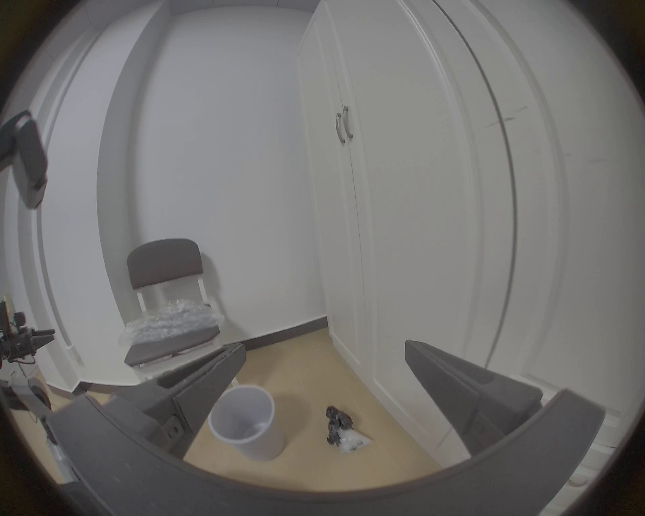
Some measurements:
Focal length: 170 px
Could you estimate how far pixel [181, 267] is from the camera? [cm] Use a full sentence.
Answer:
The depth of pixel [181, 267] is 72.0 centimetres.
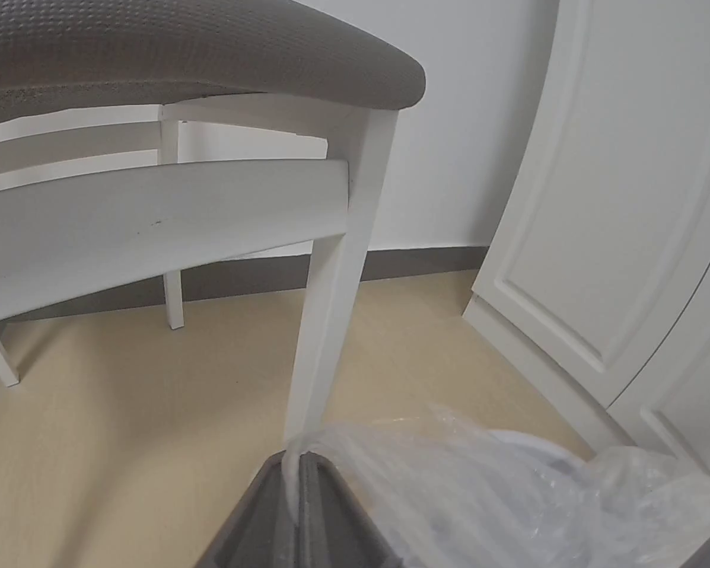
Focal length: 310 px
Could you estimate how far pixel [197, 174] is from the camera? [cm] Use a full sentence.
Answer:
The depth of pixel [197, 174] is 9.4 centimetres.
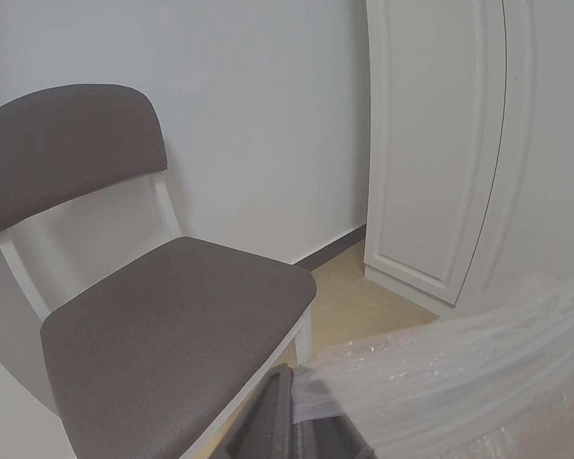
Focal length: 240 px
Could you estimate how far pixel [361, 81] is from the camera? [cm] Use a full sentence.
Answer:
The depth of pixel [361, 81] is 95.2 centimetres.
